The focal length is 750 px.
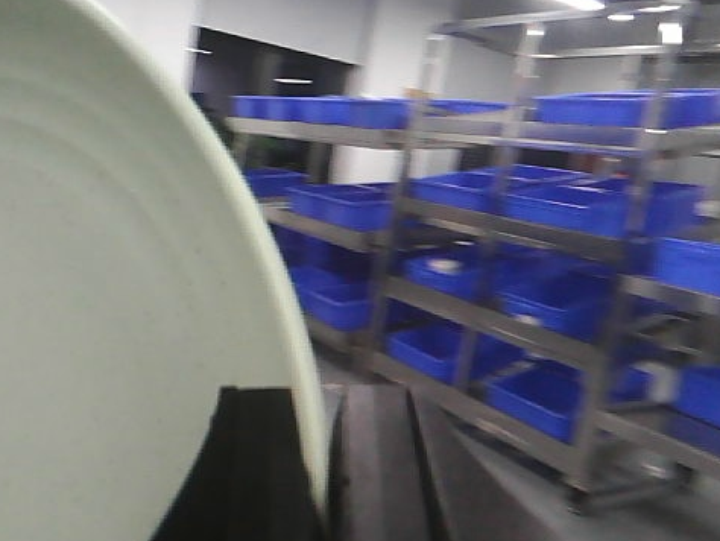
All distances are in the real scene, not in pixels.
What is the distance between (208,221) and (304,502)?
0.224 ft

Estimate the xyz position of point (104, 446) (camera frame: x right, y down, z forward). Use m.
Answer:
(-0.052, 0.036, 0.153)

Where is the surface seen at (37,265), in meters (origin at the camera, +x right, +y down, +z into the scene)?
(-0.071, -0.001, 0.163)

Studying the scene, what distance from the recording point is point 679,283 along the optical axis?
237.5cm

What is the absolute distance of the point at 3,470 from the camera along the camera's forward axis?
162 mm

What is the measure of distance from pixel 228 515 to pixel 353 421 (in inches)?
0.98

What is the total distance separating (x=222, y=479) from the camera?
0.090 metres

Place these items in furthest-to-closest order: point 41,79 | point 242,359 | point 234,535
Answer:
point 41,79, point 242,359, point 234,535

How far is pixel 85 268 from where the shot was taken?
158mm

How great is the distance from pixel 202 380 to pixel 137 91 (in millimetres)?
57

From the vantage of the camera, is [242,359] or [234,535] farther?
[242,359]

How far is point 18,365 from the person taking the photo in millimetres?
163

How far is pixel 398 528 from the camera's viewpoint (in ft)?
0.273

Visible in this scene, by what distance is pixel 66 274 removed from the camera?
0.524 ft

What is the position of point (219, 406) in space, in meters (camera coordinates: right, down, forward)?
(-0.020, 0.019, 0.107)

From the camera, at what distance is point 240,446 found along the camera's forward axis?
0.316 ft

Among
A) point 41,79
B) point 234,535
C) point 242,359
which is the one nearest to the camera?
point 234,535

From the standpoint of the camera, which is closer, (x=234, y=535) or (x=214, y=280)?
(x=234, y=535)

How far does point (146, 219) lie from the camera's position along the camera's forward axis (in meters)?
0.151

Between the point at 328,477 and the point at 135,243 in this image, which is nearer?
the point at 328,477

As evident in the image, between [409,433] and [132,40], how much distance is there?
0.092 meters

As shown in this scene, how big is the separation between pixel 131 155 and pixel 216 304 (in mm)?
37
